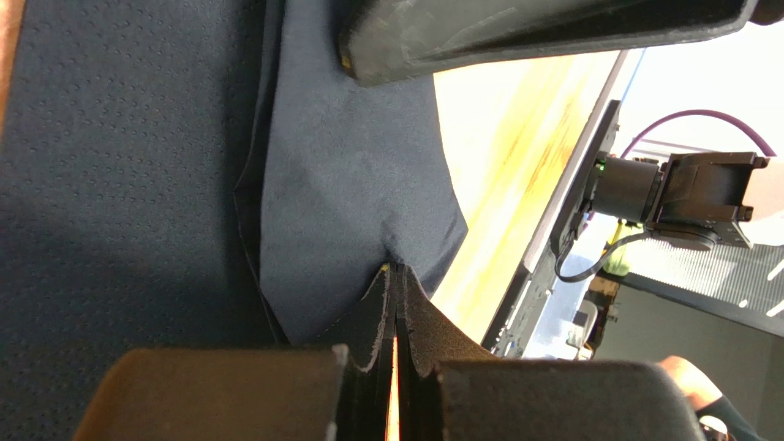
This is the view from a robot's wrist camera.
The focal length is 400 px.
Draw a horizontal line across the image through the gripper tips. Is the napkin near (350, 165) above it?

Yes.

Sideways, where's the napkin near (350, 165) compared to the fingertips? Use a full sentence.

The left-right offset of the napkin near (350, 165) with respect to the end effector is 1.3 cm left.

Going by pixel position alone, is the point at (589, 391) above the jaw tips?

No.

